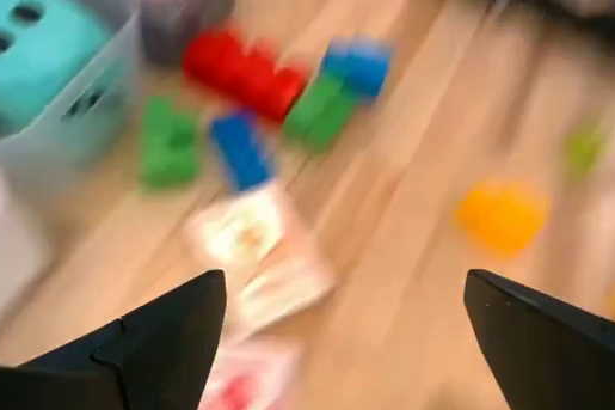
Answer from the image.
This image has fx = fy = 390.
The answer for where the green brick at x=168, y=166 is vertically in the image relative to the teal die at x=12, y=46 is down.
The gripper lines up with the green brick at x=168, y=166 by moving to the left.
Carrying the green brick at x=168, y=166 to the teal die at x=12, y=46 means a horizontal move to the left in the frame.
